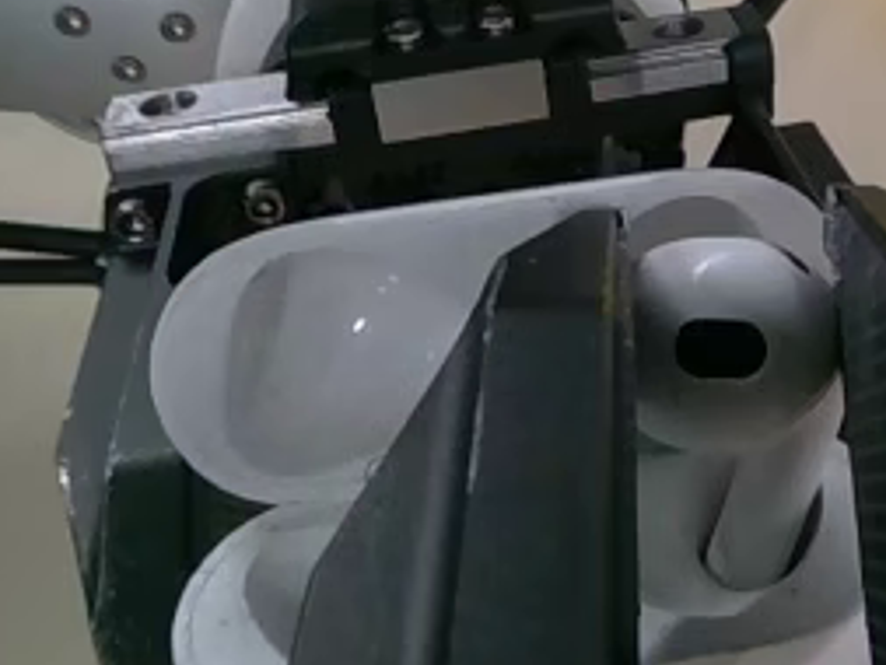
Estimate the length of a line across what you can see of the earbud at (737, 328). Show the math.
Actual size ~ 1.4 cm
Edge pixels: (737, 239), (737, 446)
Apparent size = 446 - 239 = 207 px
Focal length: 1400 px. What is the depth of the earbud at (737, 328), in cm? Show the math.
Depth = focal length * actual size / apparent size = 1400 * 1.4 / 207 = 9.5 cm
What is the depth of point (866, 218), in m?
0.091
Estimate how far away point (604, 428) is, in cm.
6.9
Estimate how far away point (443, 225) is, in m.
0.112
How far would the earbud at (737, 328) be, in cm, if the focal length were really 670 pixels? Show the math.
Depth = focal length * actual size / apparent size = 670 * 1.4 / 207 = 4.5 cm
